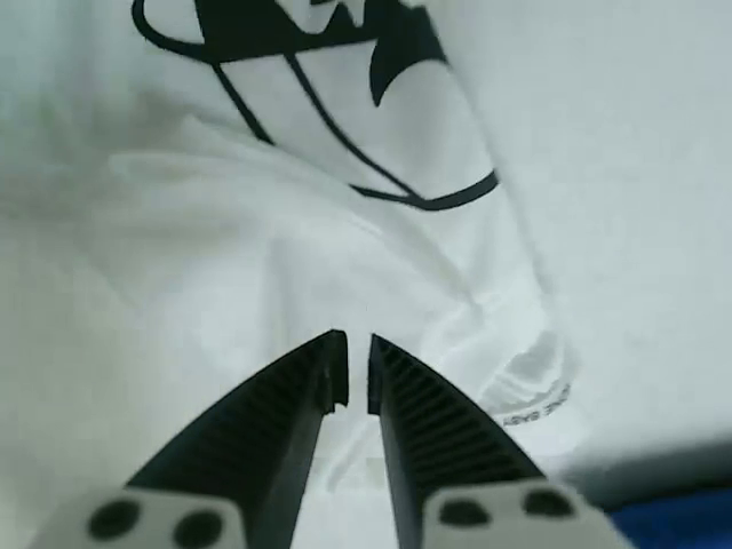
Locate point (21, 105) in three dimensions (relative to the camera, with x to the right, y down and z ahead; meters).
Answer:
(-0.103, -0.049, 0.158)

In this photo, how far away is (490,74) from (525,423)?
12.9 cm

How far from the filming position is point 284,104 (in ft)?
0.511

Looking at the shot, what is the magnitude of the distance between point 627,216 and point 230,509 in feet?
0.495

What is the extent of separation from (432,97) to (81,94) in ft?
0.345

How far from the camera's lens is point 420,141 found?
0.520 ft

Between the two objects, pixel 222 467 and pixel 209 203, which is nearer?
pixel 222 467

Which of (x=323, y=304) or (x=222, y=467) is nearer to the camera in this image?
(x=222, y=467)

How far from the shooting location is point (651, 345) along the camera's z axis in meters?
0.190

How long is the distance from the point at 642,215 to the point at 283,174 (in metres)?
0.116

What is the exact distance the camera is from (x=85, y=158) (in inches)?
6.46

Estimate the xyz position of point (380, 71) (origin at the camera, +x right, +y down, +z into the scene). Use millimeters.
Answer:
(6, -57, 151)

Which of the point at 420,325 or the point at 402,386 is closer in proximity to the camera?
the point at 402,386

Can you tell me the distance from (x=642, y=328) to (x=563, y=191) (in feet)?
0.204

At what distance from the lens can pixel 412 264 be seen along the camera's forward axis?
17.5 centimetres

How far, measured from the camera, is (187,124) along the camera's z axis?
158 millimetres

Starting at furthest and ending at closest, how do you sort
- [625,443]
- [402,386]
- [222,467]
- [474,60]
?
[625,443], [474,60], [402,386], [222,467]

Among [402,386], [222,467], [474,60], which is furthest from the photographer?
[474,60]

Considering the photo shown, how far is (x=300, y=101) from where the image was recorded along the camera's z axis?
0.155 m

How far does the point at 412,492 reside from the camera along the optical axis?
8.3cm

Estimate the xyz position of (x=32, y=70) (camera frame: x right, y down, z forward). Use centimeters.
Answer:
(-9.7, -5.9, 15.5)

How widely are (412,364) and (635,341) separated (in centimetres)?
11.0

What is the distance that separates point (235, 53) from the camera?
0.492ft
